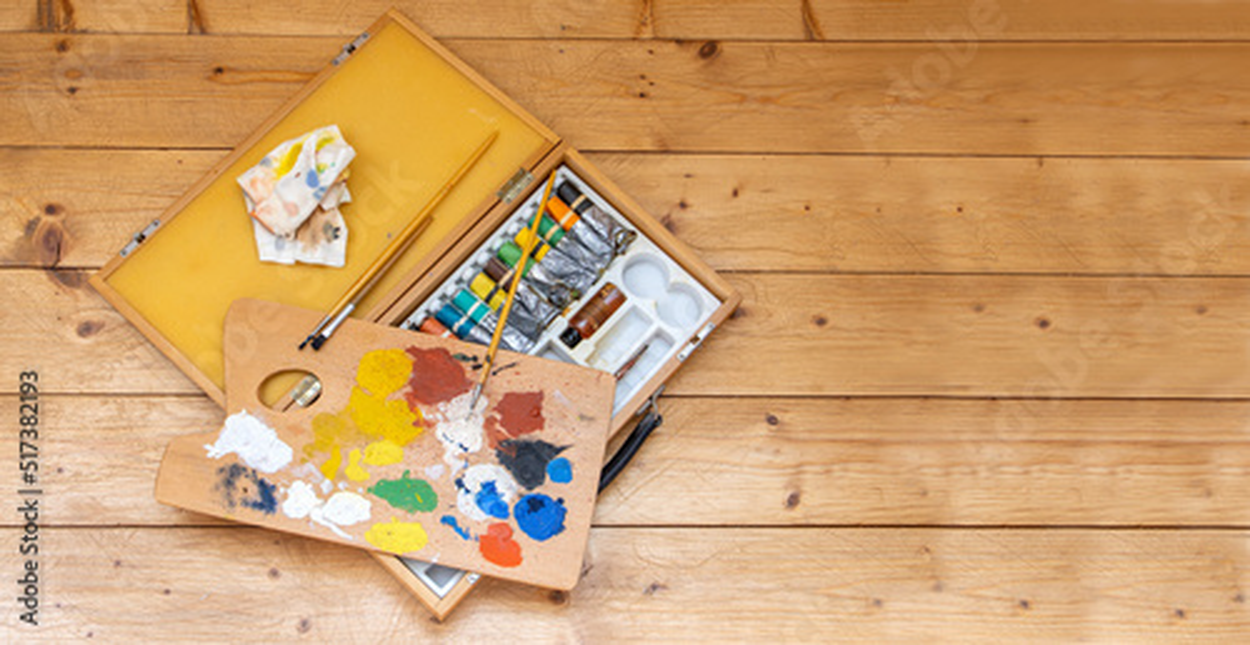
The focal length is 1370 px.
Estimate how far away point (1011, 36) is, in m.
1.258
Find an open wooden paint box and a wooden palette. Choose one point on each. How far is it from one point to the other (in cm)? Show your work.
Open wooden paint box: at (463, 233), depth ≈ 113.5 cm
Wooden palette: at (401, 446), depth ≈ 109.6 cm
Difference in the image plane ≈ 17.8 cm
Depth difference = 113.5 - 109.6 = 3.9 cm
Straight-line distance = √(difference in the image plane² + depth difference²) = √(17.8² + 3.9²) = 18.2 cm
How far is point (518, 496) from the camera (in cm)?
109.5
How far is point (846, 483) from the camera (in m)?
1.165
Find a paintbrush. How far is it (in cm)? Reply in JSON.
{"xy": [511, 293], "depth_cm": 111.1}
